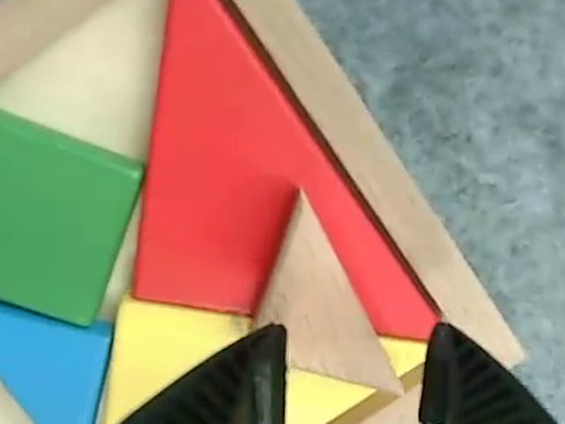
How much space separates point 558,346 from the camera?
14.9 centimetres

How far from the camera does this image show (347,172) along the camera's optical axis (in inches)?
5.13

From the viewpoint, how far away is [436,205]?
0.461 feet

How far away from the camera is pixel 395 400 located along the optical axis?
14.2 cm

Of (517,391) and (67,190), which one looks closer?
(517,391)

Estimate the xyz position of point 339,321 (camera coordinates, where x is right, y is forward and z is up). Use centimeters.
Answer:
(1.1, 12.9, -2.2)

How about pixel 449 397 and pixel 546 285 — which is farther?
pixel 546 285

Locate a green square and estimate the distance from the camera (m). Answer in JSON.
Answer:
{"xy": [31, 212], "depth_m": 0.130}

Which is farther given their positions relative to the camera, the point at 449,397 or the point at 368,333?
the point at 368,333

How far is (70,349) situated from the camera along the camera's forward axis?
0.448 ft

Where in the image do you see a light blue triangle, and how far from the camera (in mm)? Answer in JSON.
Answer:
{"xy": [31, 357], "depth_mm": 137}

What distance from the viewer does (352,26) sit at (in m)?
0.132

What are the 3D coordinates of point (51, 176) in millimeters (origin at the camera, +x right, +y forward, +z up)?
(-43, 128, 7)

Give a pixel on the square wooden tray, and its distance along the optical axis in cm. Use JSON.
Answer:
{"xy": [328, 113], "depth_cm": 12.7}

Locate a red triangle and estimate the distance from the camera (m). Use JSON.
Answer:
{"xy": [220, 164], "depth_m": 0.129}

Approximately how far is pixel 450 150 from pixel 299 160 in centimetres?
3.4

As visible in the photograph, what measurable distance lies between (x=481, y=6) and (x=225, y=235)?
0.228 feet

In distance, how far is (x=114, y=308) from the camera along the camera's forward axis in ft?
0.453

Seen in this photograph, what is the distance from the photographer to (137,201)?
0.436 feet

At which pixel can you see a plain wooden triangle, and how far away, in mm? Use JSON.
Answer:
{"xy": [317, 311], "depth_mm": 128}

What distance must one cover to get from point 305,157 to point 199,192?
0.022m
